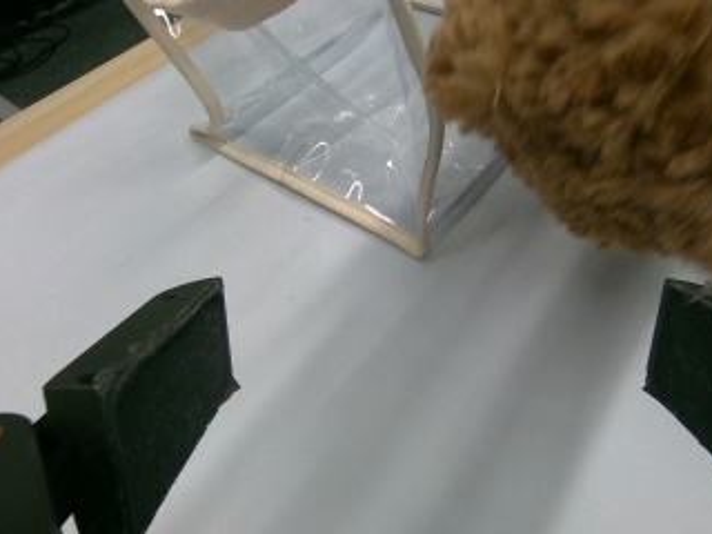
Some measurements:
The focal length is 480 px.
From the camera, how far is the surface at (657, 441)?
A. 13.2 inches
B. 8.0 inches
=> B.
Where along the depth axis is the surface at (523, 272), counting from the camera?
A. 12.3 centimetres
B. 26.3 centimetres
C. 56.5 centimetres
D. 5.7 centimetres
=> B.
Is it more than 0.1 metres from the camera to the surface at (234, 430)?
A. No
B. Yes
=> B.
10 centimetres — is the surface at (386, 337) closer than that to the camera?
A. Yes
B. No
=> B.
